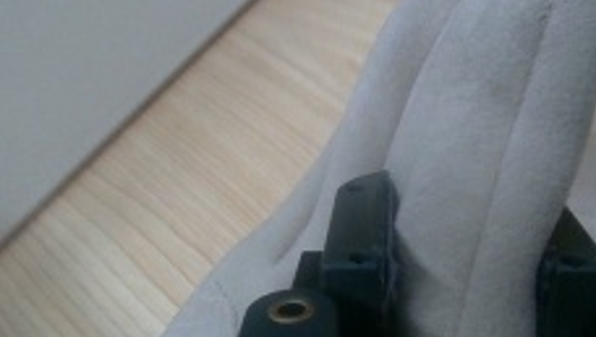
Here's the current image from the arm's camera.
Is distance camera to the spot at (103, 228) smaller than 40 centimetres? Yes
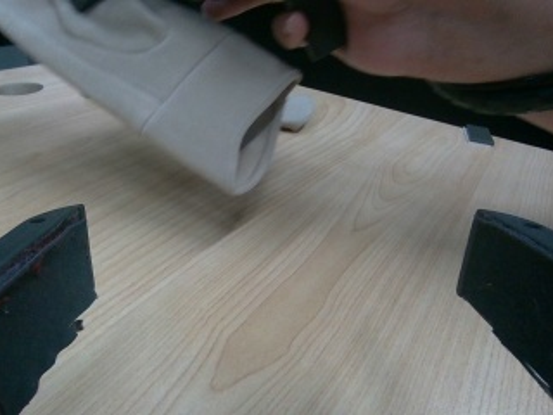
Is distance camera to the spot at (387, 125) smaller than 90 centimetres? Yes
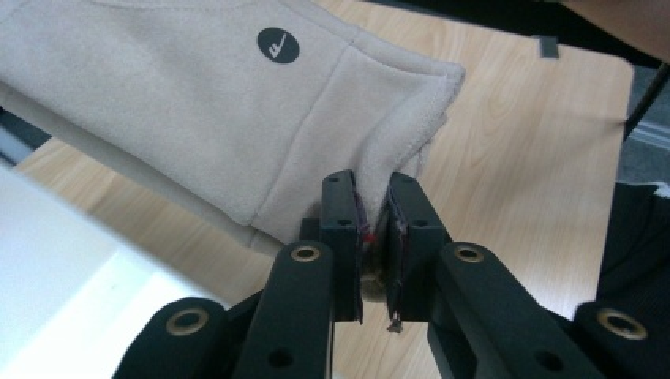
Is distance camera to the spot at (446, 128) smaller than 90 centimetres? Yes
